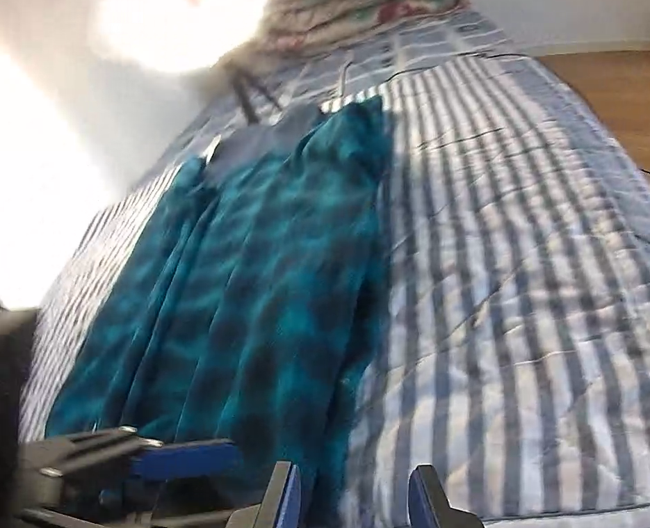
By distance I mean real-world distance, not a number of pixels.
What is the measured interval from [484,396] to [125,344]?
37.3 cm

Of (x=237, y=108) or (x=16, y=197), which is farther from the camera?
(x=237, y=108)

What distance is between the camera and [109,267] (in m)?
0.672

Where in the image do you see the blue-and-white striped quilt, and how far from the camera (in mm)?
(539, 310), 266 mm

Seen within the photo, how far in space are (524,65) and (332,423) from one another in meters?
0.673

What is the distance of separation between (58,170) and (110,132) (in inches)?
8.71

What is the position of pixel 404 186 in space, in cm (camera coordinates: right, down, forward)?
(8.2, -8.3, 44.0)

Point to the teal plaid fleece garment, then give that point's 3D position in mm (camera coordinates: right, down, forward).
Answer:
(267, 295), at (-49, 26, 364)

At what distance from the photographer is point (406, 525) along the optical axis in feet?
0.633

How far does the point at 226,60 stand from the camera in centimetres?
81.1

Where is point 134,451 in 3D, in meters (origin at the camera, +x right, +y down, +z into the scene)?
(-0.109, 0.099, 0.206)

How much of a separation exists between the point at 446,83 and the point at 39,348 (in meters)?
0.802

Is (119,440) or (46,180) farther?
(46,180)

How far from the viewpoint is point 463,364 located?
0.854 ft

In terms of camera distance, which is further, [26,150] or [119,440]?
[26,150]

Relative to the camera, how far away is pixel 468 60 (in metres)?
0.713

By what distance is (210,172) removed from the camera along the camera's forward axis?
723mm

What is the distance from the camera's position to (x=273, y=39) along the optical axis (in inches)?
49.19

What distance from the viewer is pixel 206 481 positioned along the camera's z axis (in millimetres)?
253
